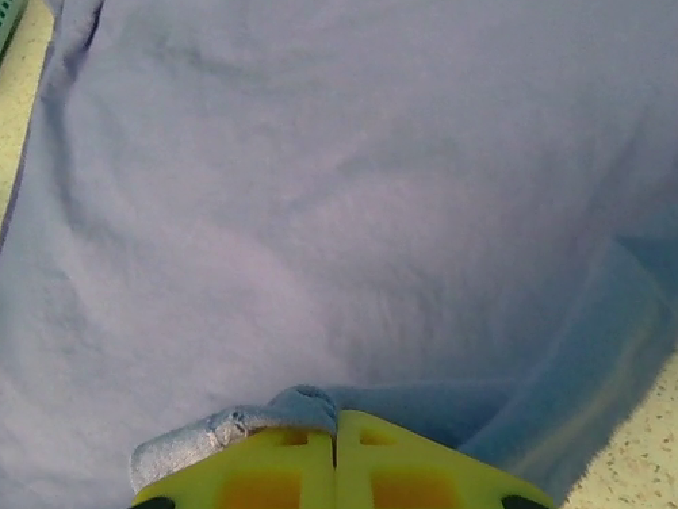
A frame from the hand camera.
Guess how far the point at column 397, row 230 is from the lens. Tell me briefly. Answer: I'd estimate 27.2 centimeters.
Depth comparison between the point at column 344, row 127 and the point at column 10, row 387: which is farther? Tell me briefly. Answer: The point at column 10, row 387 is further.
Distance from camera to the point at column 491, row 111: does it exceed 55 centimeters? Answer yes or no. Answer: no
Which object has the greater depth, the point at column 133, row 433 or the point at column 39, row 228? Tell me briefly. Answer: the point at column 39, row 228
What is the distance between the camera and the point at column 489, row 30? Tell me briefly. Answer: It's about 28.7 centimeters away.
